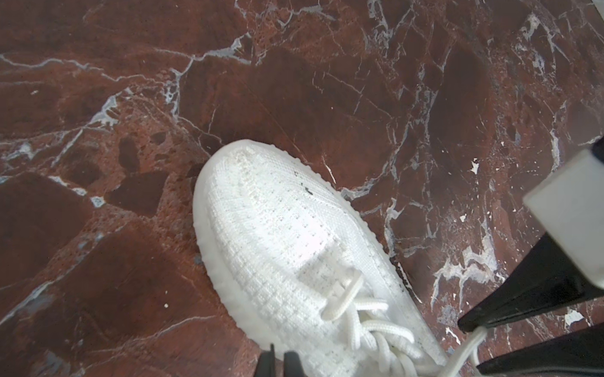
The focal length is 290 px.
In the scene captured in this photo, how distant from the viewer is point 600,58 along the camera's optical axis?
1.430ft

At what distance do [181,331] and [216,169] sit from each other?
0.268 ft

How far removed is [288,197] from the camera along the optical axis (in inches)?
6.19

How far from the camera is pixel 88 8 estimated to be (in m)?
0.166

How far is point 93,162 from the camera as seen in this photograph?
0.147 metres

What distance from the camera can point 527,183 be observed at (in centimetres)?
30.0

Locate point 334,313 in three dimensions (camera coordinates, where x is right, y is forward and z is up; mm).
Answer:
(14, 131, -53)

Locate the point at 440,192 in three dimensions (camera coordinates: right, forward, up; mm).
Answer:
(112, 248, -4)

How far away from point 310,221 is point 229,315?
6.7 cm

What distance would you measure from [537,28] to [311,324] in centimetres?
44.5

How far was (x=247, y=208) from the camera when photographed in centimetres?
14.6

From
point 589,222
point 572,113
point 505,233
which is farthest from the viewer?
point 572,113

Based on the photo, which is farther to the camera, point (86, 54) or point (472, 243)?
point (472, 243)

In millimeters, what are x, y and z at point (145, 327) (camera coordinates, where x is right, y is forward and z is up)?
(-80, 139, -66)

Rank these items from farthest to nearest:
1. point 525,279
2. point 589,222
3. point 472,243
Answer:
point 472,243
point 525,279
point 589,222

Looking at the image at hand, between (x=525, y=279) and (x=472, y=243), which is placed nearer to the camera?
(x=525, y=279)

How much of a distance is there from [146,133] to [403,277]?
0.192 m

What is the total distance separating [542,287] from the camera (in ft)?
0.473

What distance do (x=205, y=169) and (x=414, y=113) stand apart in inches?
7.49

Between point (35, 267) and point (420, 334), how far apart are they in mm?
201

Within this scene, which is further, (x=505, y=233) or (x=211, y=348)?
(x=505, y=233)

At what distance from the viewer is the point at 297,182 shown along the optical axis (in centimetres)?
16.0

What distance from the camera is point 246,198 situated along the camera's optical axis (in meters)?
0.147
